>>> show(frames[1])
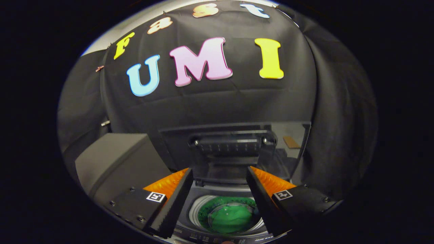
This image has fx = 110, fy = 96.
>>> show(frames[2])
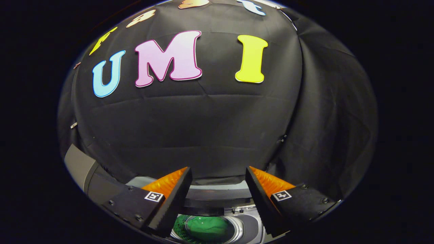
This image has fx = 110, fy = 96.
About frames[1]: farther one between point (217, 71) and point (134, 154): Point (217, 71)
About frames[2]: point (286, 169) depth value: 62.7 cm
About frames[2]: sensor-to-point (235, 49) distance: 41.8 cm
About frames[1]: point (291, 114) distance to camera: 67.0 cm
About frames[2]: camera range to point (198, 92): 51.2 cm
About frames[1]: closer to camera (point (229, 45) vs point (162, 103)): Point (229, 45)
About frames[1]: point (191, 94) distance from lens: 66.1 cm
